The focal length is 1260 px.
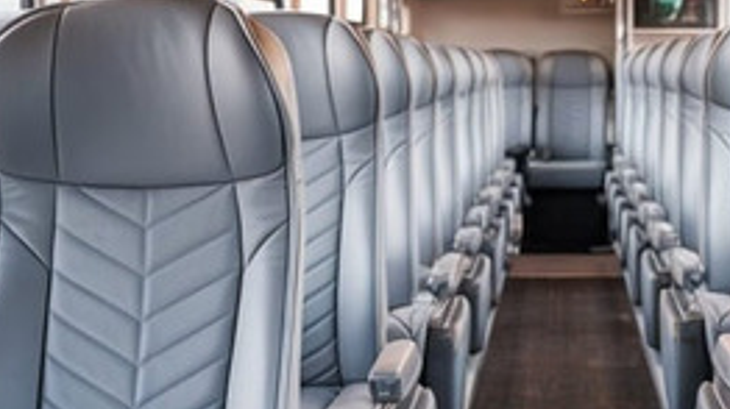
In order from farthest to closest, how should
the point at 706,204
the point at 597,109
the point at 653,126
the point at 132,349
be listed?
the point at 597,109 > the point at 653,126 > the point at 706,204 > the point at 132,349

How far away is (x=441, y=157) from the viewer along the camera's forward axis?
5.08 meters

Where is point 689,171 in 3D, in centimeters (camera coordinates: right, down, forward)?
(124, -14, 477)

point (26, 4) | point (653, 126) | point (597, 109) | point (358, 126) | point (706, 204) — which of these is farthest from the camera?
point (597, 109)

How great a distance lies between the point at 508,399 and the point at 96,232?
11.3 ft

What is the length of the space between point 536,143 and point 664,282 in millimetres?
5718

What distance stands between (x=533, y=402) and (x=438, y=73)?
140 cm

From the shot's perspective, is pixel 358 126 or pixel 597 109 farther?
pixel 597 109

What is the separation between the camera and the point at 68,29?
6.85ft

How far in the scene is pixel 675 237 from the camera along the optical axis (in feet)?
15.0

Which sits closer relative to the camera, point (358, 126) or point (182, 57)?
point (182, 57)

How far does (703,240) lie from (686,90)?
94cm

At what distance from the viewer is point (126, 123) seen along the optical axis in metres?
2.06

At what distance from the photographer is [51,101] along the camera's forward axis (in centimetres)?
206

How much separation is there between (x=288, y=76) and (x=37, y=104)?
0.38m

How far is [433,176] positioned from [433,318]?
116 centimetres

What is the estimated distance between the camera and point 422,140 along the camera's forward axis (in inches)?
180

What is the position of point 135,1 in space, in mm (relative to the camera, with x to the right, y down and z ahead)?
(-352, -315, 2103)

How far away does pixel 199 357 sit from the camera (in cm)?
200

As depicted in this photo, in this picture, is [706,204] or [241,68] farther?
[706,204]

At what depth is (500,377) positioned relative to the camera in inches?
223

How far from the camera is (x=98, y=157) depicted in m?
2.07

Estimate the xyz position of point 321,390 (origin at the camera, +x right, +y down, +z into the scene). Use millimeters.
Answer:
(-102, 445, 3040)
